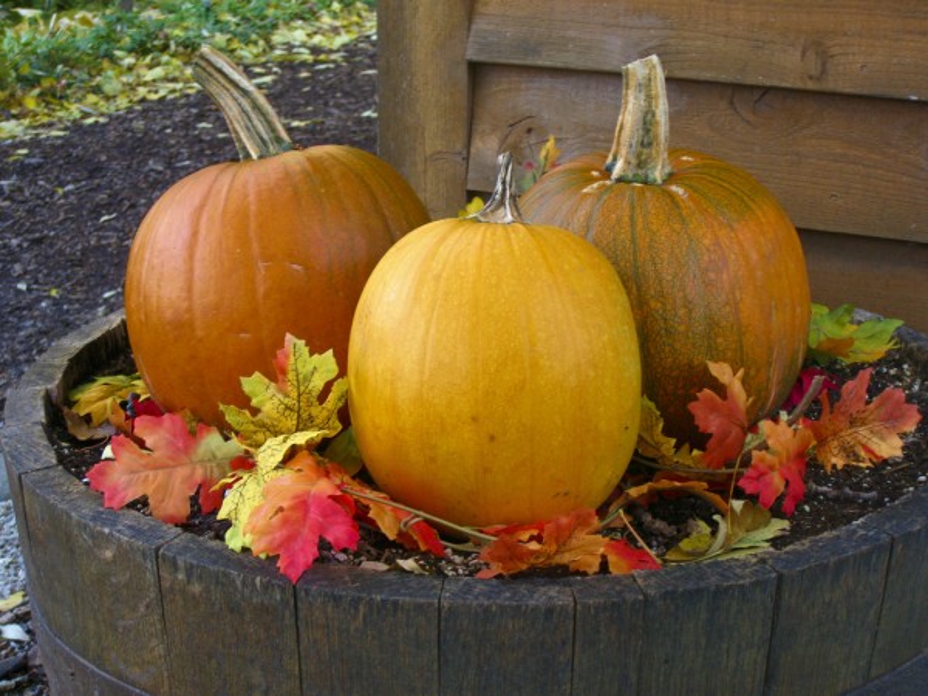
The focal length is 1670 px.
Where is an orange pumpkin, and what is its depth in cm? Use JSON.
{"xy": [685, 257], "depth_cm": 134.2}
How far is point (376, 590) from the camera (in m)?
1.17
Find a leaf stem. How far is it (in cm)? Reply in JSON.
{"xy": [421, 514], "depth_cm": 125.4}
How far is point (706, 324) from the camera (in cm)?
135.1
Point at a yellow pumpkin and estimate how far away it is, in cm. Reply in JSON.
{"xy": [494, 368], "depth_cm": 122.2}
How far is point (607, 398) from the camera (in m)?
1.25
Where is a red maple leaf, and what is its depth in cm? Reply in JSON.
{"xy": [166, 467], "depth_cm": 132.4}
